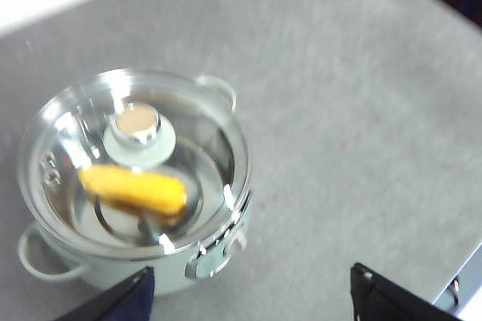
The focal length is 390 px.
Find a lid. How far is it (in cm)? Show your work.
Location: (134, 165)
Edge pixels: (18, 164), (248, 164)
Apparent size = 248 - 18 = 230 px
True size ≈ 24.3 cm
Distance from the camera = focal length * true size / apparent size = 390 * 24.3 / 230 = 41.2 cm
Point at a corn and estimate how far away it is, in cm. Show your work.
Location: (158, 193)
Edge pixels: (78, 173), (185, 200)
Apparent size = sqrt((185 - 78)^2 + (200 - 173)^2) = 110 px
True size ≈ 13.3 cm
Distance from the camera = focal length * true size / apparent size = 390 * 13.3 / 110 = 47.2 cm
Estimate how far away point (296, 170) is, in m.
0.613
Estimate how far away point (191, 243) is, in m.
0.392
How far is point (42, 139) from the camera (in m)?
0.429
